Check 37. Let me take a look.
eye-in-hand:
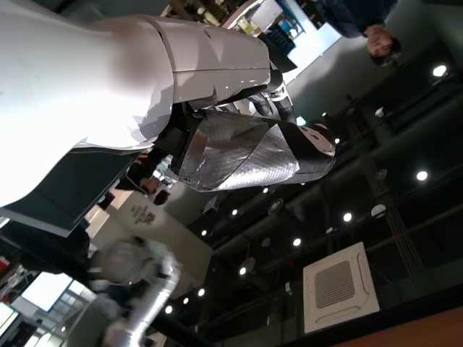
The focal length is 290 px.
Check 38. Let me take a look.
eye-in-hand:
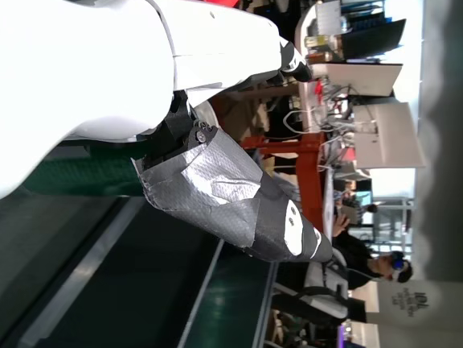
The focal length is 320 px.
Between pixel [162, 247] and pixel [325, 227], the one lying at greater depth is pixel [325, 227].
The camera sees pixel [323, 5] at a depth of 199 cm.
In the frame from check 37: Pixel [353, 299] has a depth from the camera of 309 cm.
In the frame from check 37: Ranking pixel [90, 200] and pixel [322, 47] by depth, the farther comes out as pixel [322, 47].
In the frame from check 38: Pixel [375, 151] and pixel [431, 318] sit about 530 cm from each other.
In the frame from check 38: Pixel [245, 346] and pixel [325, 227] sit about 115 cm from each other.
